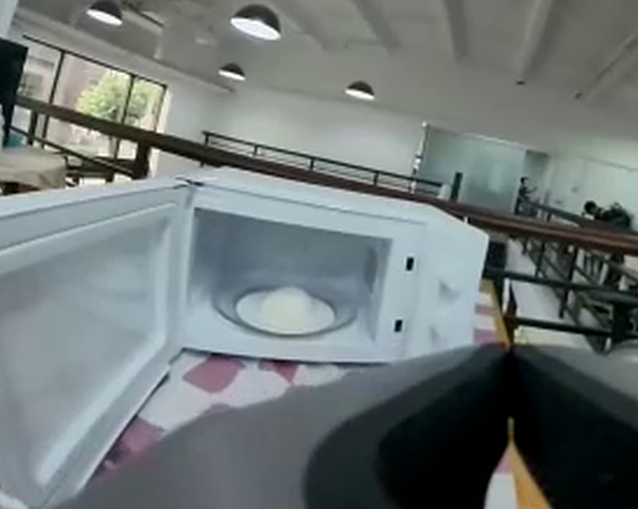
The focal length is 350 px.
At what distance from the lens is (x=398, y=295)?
0.562 meters

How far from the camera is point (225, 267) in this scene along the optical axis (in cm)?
79.3

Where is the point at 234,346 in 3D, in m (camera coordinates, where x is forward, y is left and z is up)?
(0.592, 0.130, -0.139)

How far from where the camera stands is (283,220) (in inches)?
21.10

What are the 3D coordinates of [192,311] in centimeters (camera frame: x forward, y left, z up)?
(60.0, 19.5, -8.9)

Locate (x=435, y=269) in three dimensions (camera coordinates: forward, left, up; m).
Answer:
(0.532, -0.172, -0.028)

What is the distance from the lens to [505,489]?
1.131 feet

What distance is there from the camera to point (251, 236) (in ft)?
2.654

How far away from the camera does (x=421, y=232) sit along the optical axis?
533 millimetres

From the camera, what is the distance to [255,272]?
81.1 centimetres

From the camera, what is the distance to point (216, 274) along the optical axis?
74.9cm

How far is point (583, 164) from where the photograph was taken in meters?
4.186
